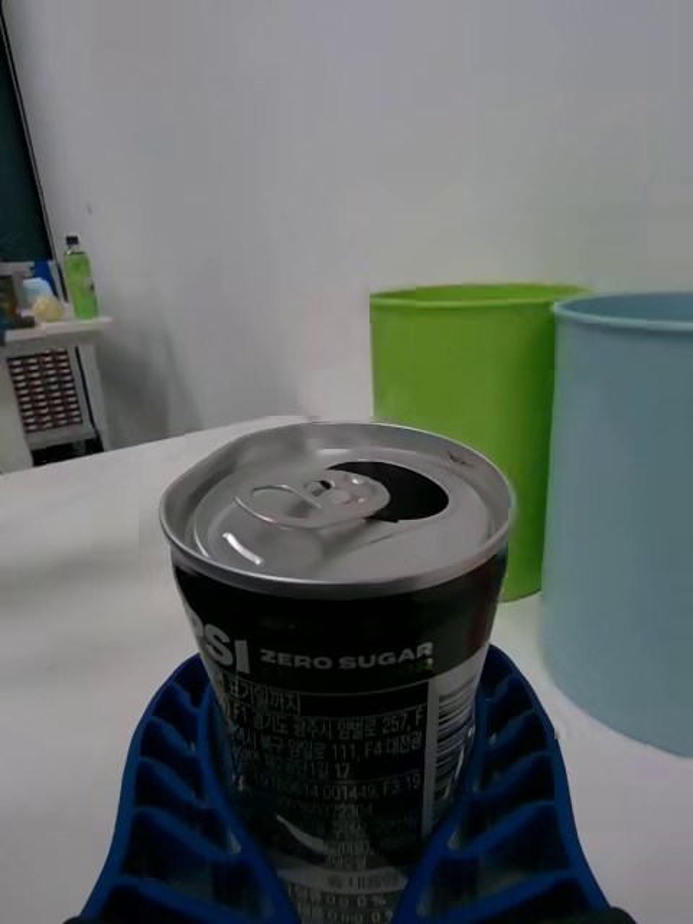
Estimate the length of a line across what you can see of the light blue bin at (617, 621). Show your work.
Physical span ≈ 25.6 cm
Opposite edges: (617, 296), (617, 729)
Apparent span = 729 - 296 = 433 px
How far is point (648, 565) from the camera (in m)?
0.271
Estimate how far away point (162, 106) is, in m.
1.123
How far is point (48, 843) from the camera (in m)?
0.268
